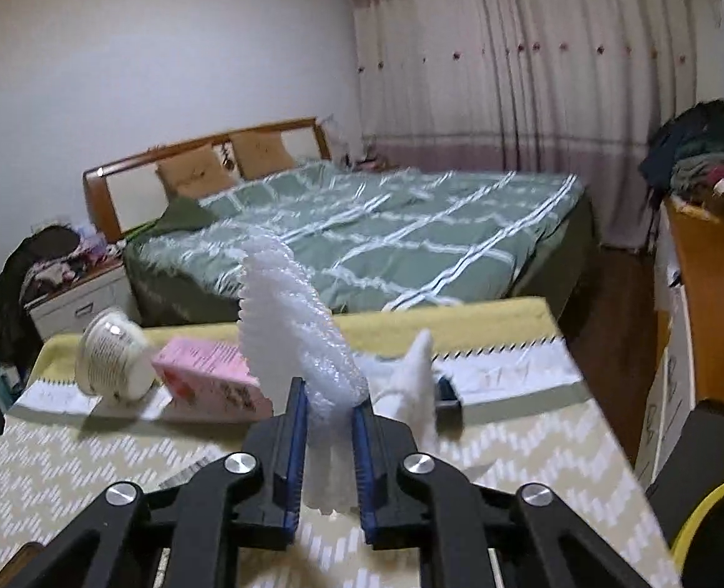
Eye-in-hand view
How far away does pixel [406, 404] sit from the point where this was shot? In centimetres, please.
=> 20.2 centimetres.
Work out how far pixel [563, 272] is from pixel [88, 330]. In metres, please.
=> 1.404 metres.
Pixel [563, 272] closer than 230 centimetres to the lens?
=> Yes.
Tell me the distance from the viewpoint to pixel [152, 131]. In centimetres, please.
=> 203.1 centimetres.
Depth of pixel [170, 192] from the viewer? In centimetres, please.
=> 205.3 centimetres.
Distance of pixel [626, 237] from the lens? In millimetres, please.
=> 2268 millimetres.
